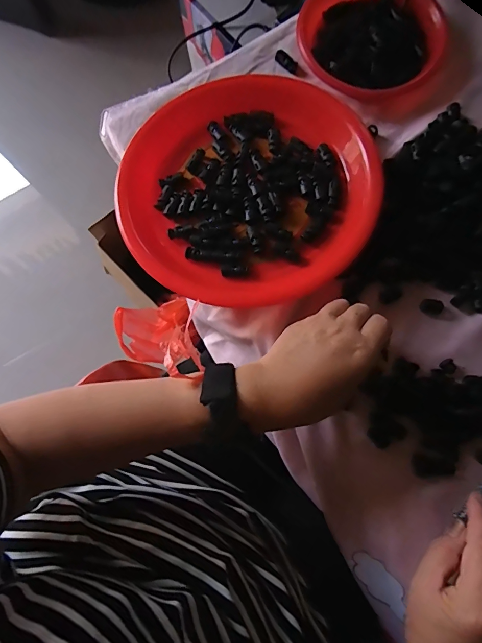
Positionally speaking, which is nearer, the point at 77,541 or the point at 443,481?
the point at 77,541

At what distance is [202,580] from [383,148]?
45.8 centimetres

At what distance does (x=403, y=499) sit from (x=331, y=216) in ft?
0.914

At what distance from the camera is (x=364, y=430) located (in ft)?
1.165

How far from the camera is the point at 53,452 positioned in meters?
0.272

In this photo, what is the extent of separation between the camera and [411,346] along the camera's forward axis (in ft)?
1.232

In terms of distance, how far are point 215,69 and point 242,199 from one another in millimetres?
173

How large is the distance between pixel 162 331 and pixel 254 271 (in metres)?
0.352

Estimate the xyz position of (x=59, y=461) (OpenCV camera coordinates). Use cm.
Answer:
(-13.4, 10.4, 28.3)

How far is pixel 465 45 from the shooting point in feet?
1.428

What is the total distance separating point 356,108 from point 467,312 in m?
0.257

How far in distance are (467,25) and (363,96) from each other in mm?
153

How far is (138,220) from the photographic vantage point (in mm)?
391

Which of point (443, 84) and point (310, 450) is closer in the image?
point (310, 450)

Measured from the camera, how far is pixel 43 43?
1.168 metres

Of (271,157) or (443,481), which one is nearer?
(443,481)

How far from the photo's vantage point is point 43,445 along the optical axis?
0.269 meters

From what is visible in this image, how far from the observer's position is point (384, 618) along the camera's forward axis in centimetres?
34.5

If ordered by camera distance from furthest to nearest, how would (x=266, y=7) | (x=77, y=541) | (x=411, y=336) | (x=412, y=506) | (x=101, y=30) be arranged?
(x=101, y=30)
(x=266, y=7)
(x=411, y=336)
(x=412, y=506)
(x=77, y=541)

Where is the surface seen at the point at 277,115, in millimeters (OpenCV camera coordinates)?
(40, -222, 417)

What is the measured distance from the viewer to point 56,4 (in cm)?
107.6

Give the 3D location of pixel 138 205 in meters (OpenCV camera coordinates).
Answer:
(-0.105, -0.118, 0.396)

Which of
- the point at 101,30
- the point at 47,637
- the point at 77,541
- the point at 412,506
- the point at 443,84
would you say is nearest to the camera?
the point at 47,637
